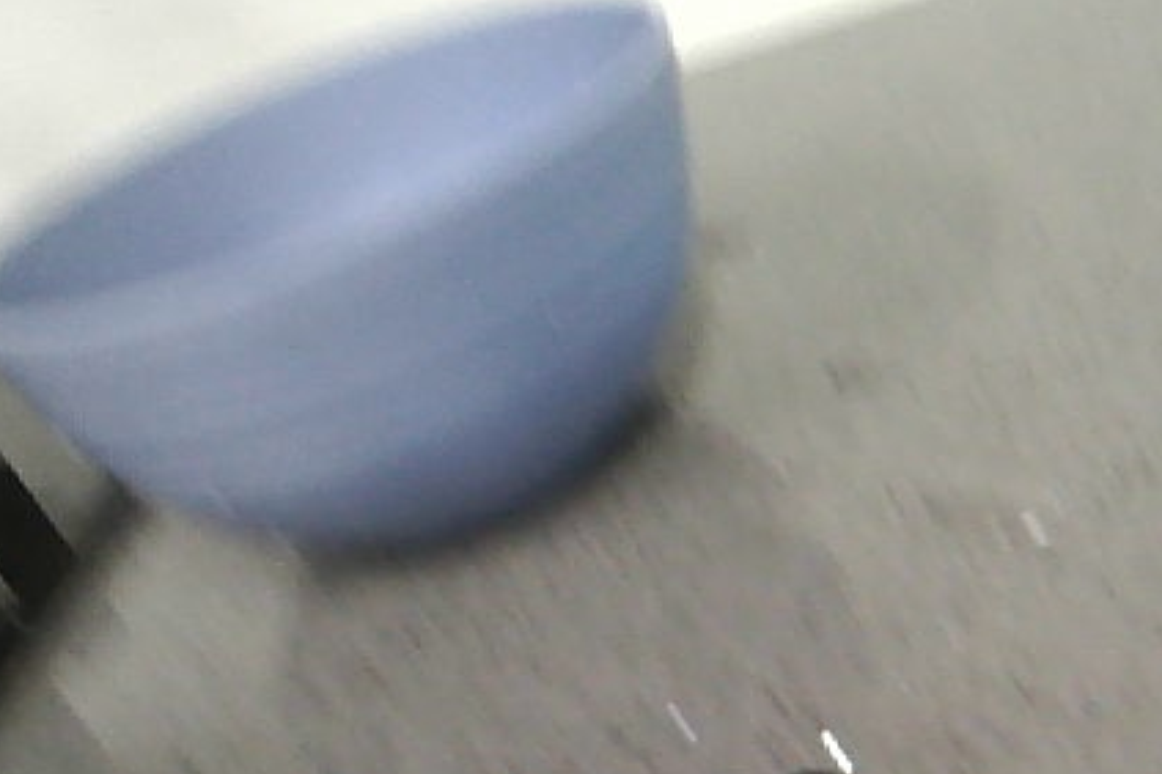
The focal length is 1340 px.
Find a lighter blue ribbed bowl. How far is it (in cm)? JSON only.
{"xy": [363, 295], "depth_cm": 21.2}
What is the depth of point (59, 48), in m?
0.53
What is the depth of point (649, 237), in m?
0.25
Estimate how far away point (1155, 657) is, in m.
0.20
